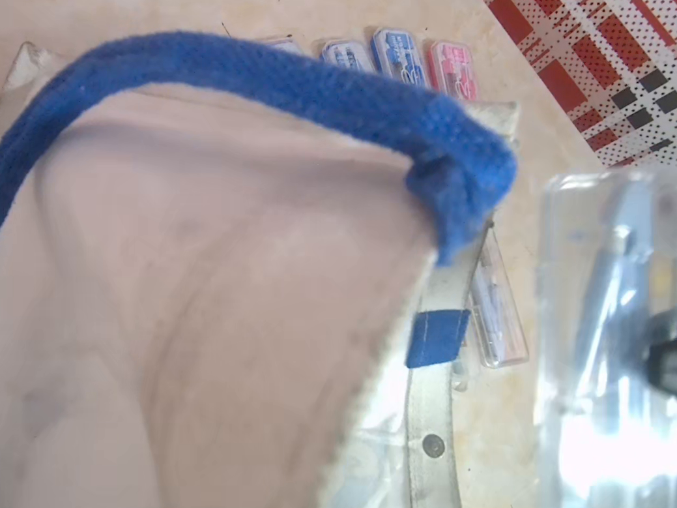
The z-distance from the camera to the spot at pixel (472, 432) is 426 millimeters.
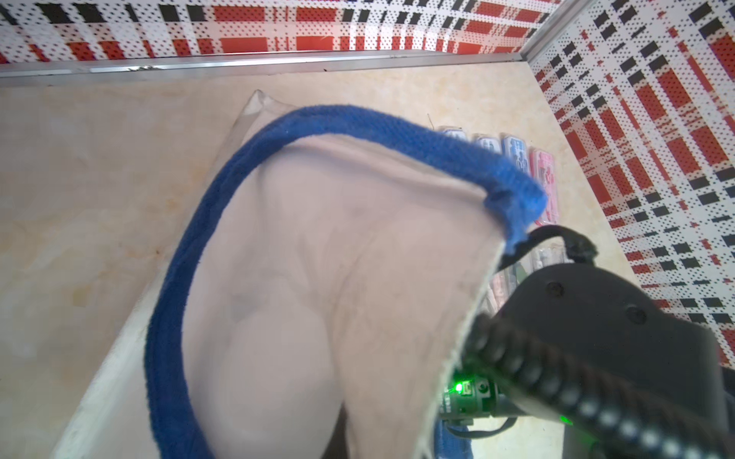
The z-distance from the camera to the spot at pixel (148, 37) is 348 millimeters.
